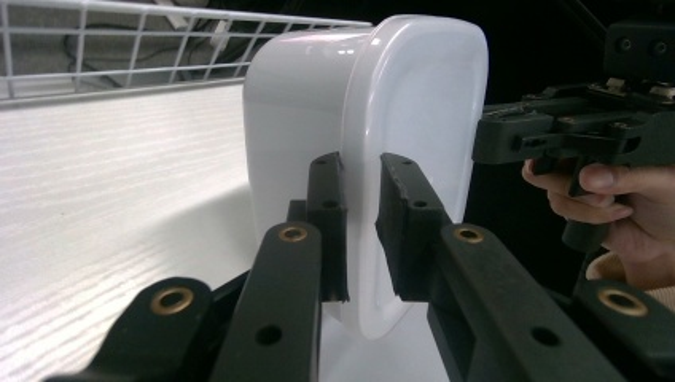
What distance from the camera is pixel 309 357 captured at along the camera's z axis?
0.047 m

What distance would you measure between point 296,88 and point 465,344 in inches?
4.44

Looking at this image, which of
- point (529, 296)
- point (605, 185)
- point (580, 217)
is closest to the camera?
point (529, 296)

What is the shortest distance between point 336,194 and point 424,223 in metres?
0.023

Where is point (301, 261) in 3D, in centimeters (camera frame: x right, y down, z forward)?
(-0.7, 1.3, 6.5)

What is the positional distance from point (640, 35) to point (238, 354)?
25.2cm

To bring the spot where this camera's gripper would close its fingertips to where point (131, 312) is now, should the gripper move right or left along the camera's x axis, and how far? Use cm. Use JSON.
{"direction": "left", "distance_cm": 3.8}

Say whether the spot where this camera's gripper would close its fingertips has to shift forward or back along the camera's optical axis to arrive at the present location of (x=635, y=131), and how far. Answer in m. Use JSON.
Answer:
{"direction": "forward", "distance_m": 0.059}

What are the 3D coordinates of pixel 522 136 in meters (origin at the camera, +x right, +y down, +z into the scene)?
(0.100, -0.030, 0.186)

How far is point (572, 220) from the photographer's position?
0.781 ft

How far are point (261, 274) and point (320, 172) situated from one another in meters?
0.045

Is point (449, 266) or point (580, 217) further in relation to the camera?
point (580, 217)

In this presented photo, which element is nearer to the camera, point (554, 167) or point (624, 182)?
point (624, 182)

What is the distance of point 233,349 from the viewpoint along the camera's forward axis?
1.87 inches

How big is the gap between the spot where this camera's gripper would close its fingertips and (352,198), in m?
0.017

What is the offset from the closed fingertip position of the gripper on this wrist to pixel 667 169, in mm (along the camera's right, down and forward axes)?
(182, -8, 87)

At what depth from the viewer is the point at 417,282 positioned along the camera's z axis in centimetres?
8.5

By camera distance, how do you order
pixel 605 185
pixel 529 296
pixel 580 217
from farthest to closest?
pixel 580 217 > pixel 605 185 > pixel 529 296

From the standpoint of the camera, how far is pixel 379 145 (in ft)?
0.412

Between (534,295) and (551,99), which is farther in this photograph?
(551,99)

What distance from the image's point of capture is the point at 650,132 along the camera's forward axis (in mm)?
171

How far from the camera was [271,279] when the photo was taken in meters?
0.061

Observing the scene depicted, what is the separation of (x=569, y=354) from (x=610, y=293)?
0.074ft

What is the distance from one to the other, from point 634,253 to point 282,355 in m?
0.285

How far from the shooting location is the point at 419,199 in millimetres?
82

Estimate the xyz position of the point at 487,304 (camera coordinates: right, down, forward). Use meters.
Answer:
(0.024, 0.018, 0.054)

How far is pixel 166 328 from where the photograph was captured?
0.052 meters
